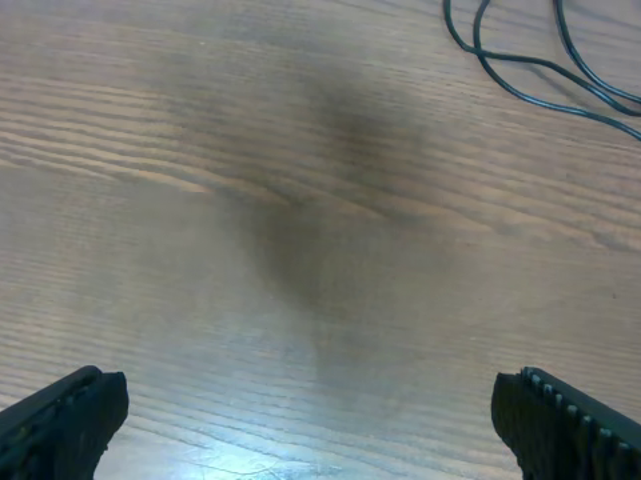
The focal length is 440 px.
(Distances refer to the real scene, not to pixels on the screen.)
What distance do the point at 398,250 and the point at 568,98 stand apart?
0.206m

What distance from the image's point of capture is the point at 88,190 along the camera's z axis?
13.23 inches

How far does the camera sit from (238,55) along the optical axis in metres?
0.373

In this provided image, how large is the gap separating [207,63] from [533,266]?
31.5 cm

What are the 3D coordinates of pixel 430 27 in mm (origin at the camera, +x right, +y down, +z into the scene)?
(98, -190, 388)

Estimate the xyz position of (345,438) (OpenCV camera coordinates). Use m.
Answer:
(0.017, 0.137, 0.299)

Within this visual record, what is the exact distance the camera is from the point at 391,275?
0.330m

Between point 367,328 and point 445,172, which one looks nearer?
point 367,328

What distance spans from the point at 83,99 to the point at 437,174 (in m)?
0.299

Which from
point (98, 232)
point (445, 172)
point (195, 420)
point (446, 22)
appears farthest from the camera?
point (446, 22)

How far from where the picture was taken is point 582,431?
0.248 ft

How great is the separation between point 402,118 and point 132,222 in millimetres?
233

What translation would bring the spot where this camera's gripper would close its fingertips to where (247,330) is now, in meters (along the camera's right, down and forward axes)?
(-0.050, 0.032, 0.219)

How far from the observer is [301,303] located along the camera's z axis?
321 mm

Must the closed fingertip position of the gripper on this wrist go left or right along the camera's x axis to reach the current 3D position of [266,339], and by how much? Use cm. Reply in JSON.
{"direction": "left", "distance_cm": 3.7}

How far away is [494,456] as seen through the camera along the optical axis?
11.83 inches

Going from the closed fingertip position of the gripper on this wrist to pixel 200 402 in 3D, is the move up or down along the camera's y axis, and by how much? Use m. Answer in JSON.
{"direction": "down", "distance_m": 0.080}

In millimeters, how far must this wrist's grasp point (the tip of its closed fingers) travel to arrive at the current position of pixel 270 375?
223

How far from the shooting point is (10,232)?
325 millimetres

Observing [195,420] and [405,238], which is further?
[405,238]

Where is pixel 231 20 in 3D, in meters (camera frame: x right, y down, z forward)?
(-0.079, -0.195, 0.381)

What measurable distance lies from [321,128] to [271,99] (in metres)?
0.049

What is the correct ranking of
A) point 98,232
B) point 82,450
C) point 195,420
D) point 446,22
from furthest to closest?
1. point 446,22
2. point 98,232
3. point 195,420
4. point 82,450

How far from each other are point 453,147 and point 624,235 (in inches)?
5.97

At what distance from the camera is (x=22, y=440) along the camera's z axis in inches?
2.74

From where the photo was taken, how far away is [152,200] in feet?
1.103
